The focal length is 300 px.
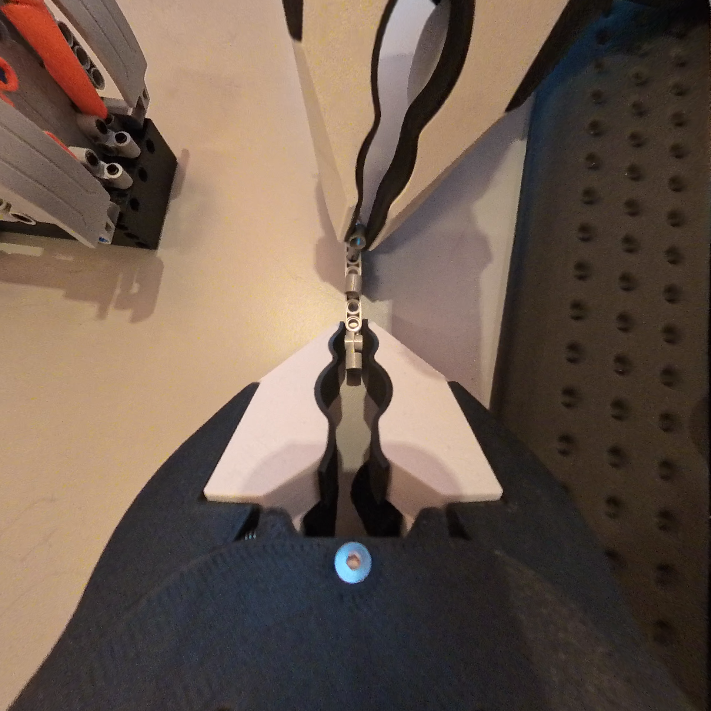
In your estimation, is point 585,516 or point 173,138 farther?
point 173,138

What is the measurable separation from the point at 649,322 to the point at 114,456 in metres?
0.266

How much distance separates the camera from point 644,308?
0.148 meters

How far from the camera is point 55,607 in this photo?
0.421 feet

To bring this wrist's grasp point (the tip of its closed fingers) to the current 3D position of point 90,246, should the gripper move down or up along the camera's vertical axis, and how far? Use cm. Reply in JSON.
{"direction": "up", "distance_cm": 2.8}

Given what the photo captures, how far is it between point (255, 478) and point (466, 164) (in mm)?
202

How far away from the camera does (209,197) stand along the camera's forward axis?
166 millimetres

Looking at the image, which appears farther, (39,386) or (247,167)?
(247,167)

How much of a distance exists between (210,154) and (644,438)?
0.265m

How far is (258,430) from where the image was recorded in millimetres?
78

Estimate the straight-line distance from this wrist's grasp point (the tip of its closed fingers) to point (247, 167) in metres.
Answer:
0.112

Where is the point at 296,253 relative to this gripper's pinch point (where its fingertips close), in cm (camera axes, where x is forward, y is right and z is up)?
(1.2, -3.3, 4.0)

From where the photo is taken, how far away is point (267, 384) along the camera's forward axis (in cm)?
9.4

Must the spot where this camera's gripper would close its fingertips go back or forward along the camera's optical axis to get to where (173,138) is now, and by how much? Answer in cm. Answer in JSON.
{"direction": "forward", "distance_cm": 1.9}

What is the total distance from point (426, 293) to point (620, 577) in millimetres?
151

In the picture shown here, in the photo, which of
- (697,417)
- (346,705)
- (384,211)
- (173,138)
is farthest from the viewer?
(173,138)

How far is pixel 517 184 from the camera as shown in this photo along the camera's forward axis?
17.9cm

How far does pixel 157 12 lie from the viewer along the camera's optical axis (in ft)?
0.604

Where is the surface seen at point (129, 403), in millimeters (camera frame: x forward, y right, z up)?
(145, -110, -23)

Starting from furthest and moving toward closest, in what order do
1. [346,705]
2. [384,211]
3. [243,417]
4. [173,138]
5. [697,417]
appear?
1. [173,138]
2. [697,417]
3. [384,211]
4. [243,417]
5. [346,705]

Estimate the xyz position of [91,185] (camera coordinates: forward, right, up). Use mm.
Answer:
(112, -99, 64)

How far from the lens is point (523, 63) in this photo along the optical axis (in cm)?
7.9

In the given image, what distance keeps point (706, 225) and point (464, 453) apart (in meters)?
0.202

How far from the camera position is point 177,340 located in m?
0.152

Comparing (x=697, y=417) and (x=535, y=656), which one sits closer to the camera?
(x=535, y=656)

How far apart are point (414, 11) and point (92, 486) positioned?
0.333 meters

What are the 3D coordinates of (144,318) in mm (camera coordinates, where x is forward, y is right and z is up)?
(152, -108, 19)
